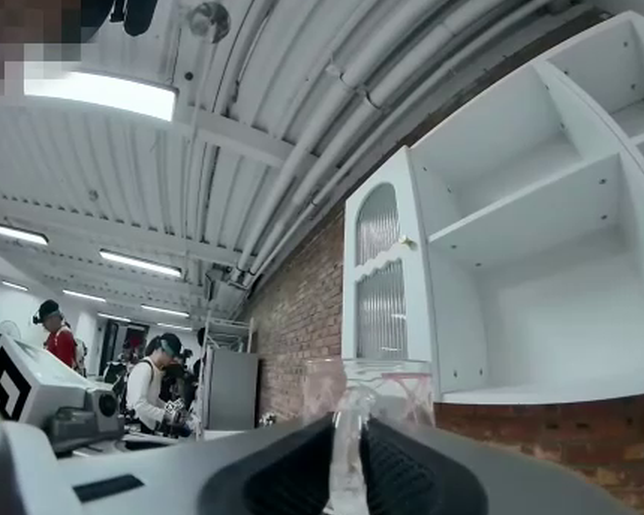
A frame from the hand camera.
whether point (187, 210) is farther from the viewer than point (496, 436)
Yes or no?
=> Yes.
Would you say point (553, 219) is behind point (297, 241), depth-wise, from the camera's view? Yes or no?
=> No.
Which object lies further away from the lens, point (485, 282) or point (538, 384)?
=> Point (485, 282).
Please verify whether the lens is less than 2600 mm from point (175, 261). Yes or no?
=> No.
How much is the distance from point (297, 241) to point (538, 384)?
=> Approximately 2185 mm.
Distance, point (485, 282) to point (187, 210)?
=> Approximately 2882 mm.
